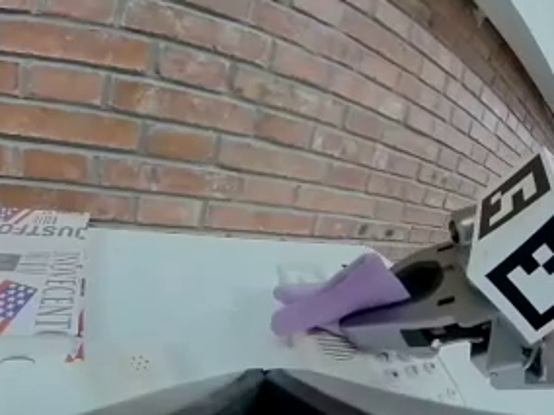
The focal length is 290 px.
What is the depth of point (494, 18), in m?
0.55
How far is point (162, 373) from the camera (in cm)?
19.2
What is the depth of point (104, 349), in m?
0.24
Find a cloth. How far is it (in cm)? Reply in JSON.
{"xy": [334, 299], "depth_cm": 22.9}
